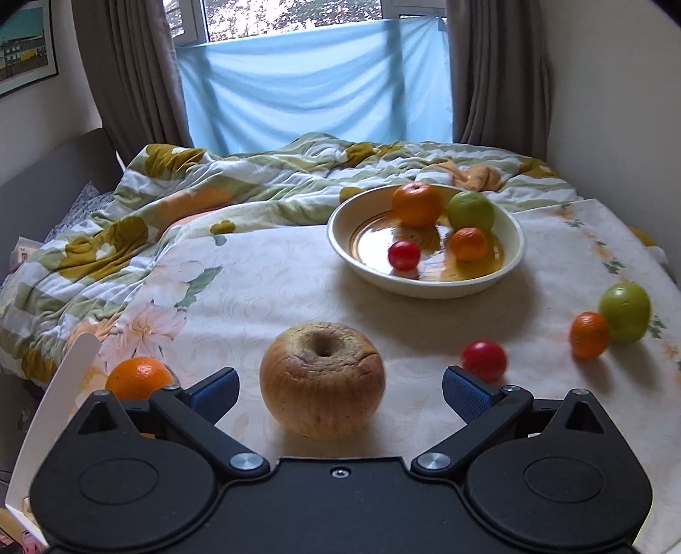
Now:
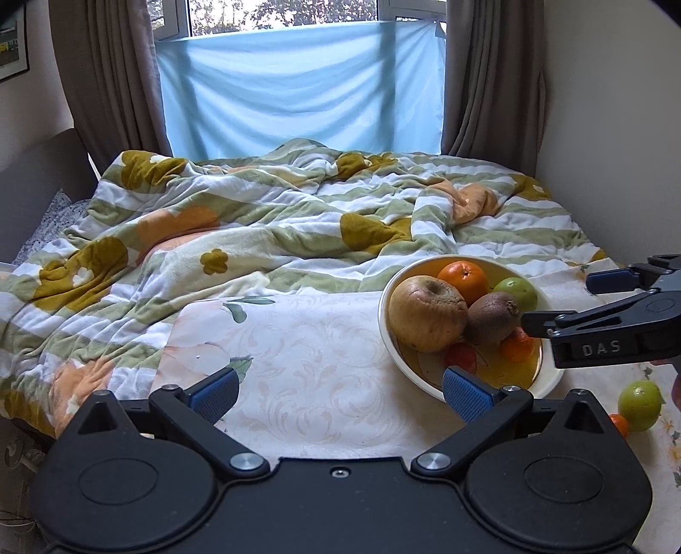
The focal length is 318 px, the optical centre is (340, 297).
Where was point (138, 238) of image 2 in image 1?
[157, 216]
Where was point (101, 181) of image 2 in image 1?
[126, 171]
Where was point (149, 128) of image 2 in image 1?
[173, 127]
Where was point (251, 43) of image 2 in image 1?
[265, 46]
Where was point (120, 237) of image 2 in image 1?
[142, 216]
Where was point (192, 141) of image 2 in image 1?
[214, 138]
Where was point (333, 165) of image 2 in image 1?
[342, 153]
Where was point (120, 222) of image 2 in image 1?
[143, 205]
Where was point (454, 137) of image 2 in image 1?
[464, 127]
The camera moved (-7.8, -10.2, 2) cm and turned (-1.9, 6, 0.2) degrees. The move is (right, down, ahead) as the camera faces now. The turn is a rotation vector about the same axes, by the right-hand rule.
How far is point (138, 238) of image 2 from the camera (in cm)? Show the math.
In image 1: (157, 216)
Lens distortion: too large to triangulate
Depth ~ 71.2 cm
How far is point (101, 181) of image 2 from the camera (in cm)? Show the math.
In image 1: (126, 171)
Lens distortion: too large to triangulate
Depth ~ 76.8 cm
